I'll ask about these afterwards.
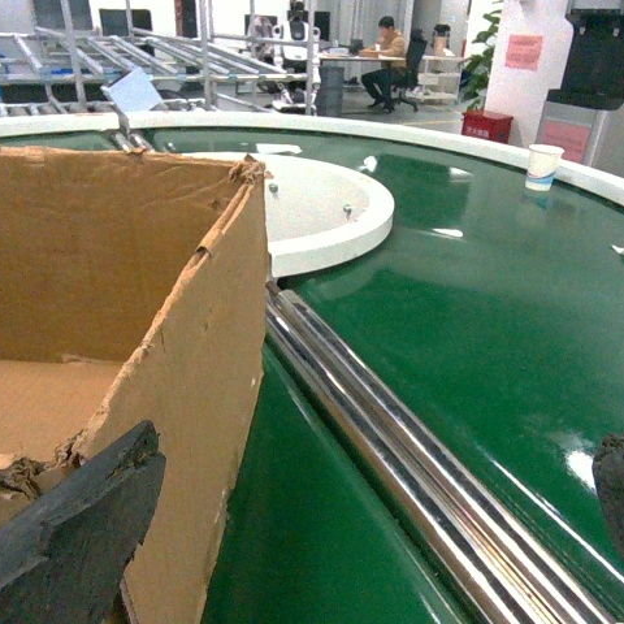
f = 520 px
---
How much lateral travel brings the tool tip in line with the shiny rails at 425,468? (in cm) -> I'd say 6.4 cm to the right.
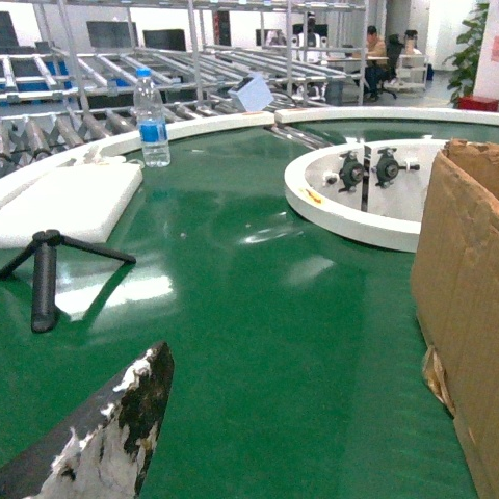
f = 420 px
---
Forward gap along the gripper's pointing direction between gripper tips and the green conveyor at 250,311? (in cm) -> Approximately 33.3 cm.
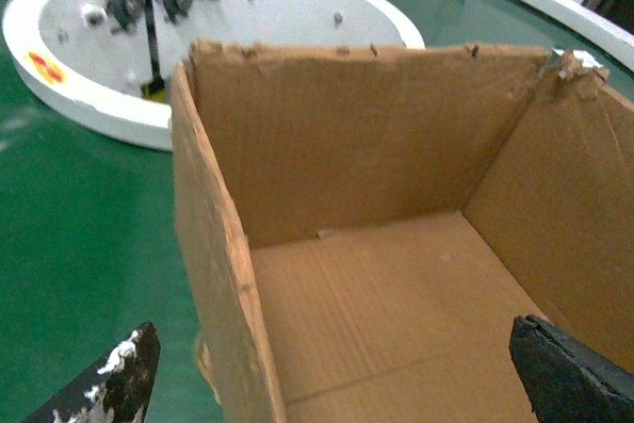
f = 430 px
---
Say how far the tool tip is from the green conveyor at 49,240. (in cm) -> roughly 37.8 cm
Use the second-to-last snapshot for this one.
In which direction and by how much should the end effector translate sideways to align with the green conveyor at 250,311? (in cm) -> Estimate: 8.4 cm to the left.
